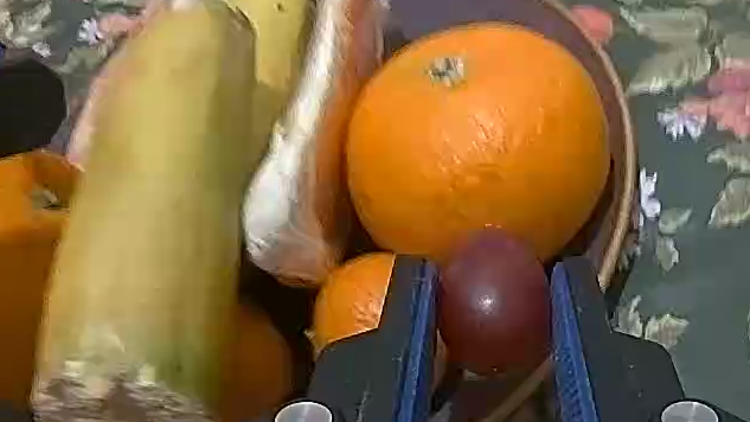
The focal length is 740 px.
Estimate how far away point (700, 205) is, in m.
0.183
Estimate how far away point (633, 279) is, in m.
0.170
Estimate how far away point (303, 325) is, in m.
0.161
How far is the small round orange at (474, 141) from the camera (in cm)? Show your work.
Real size ≈ 5.8 cm
Edge pixels: (347, 143), (609, 140)
Size in the image = sqrt((609 - 347)^2 + (143 - 140)^2) = 262 px
Depth = focal length * real size / size in the image = 740 * 5.8 / 262 = 16.4 cm
